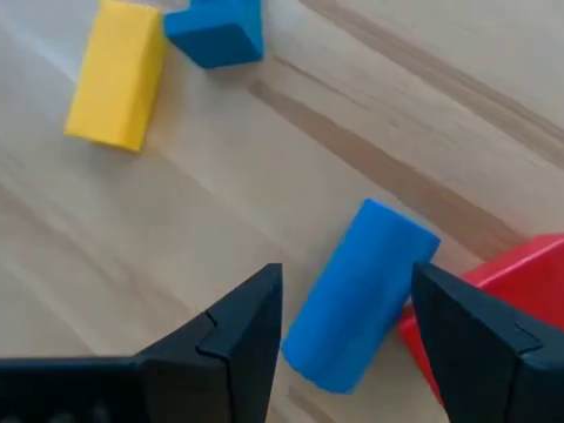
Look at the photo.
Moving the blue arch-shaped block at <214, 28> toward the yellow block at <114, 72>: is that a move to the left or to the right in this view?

left

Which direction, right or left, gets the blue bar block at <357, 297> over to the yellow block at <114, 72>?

left

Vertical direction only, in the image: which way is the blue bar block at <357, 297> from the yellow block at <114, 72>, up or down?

down

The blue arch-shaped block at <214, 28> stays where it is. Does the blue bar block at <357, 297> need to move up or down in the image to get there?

up

